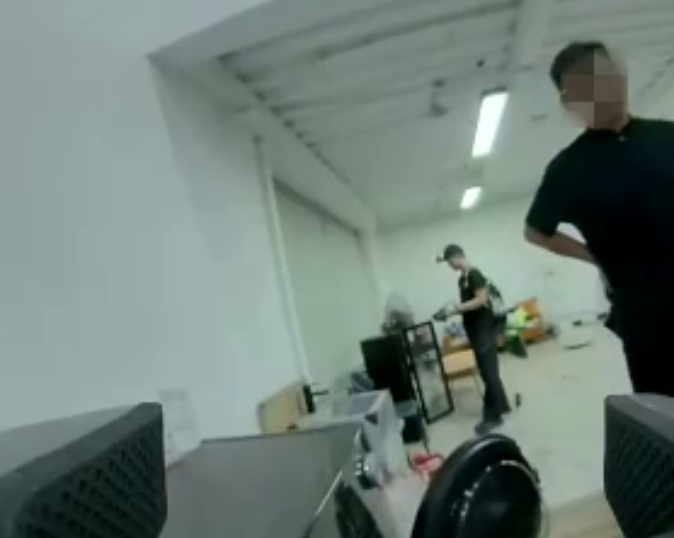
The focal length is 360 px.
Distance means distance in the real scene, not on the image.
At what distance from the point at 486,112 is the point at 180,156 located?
2.14 metres

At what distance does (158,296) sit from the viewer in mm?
1380

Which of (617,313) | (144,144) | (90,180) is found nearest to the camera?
(617,313)

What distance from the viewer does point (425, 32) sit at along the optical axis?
6.474 ft

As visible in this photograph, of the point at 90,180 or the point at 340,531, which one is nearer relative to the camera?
the point at 340,531

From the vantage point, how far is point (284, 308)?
2.45 metres

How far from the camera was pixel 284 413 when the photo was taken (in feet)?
6.65

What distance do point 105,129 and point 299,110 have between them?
5.696 feet

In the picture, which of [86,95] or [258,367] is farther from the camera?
[258,367]

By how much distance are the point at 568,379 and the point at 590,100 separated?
362.5 cm

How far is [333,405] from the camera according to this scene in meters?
2.29

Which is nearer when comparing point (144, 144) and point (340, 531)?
point (340, 531)

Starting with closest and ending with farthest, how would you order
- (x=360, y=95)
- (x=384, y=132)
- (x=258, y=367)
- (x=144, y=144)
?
(x=144, y=144) → (x=258, y=367) → (x=360, y=95) → (x=384, y=132)

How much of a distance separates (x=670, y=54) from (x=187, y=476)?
4346 millimetres

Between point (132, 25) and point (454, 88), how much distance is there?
7.589 feet

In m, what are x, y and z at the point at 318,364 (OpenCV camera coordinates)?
(-0.152, 0.768, 2.940)

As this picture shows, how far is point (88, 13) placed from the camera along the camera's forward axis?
44.46 inches

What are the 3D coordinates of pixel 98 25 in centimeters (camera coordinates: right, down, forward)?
(-99.3, -93.7, 118.3)

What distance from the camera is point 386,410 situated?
6.891 feet

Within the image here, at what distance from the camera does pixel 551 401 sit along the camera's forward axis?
3.08 meters

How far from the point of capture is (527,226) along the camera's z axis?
114.0 centimetres

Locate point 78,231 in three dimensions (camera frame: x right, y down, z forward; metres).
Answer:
(-0.822, -0.102, 1.067)

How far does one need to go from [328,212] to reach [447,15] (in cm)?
285.5
